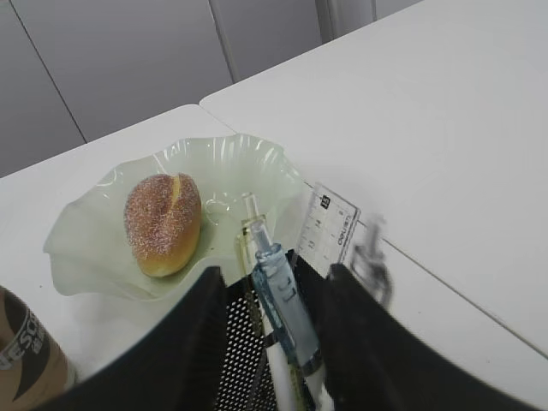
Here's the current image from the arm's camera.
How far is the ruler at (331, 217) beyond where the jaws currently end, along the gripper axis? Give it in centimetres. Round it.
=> about 5 cm
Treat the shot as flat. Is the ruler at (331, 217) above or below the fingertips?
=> above
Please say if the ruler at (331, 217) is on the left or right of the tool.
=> right
